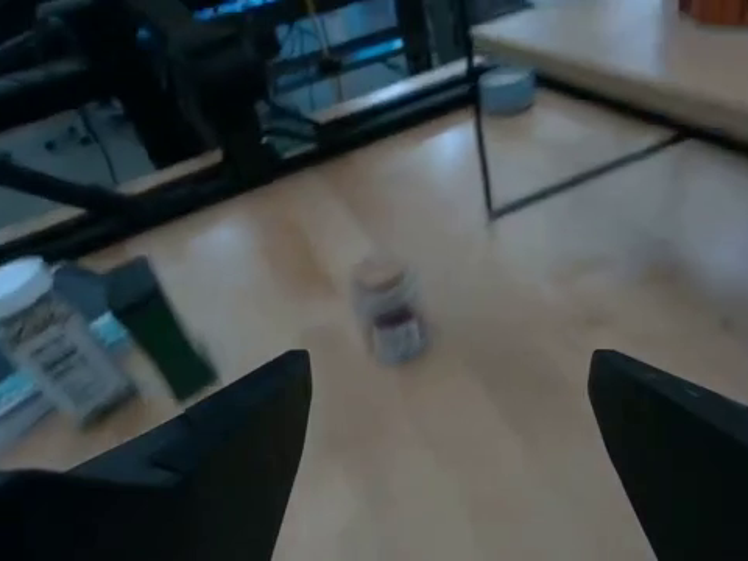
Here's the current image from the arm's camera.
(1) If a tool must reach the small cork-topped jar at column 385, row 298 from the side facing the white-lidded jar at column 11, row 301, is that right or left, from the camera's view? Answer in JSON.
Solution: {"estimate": "left"}
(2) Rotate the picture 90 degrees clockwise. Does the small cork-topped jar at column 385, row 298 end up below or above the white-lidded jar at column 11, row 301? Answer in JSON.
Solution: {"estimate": "below"}
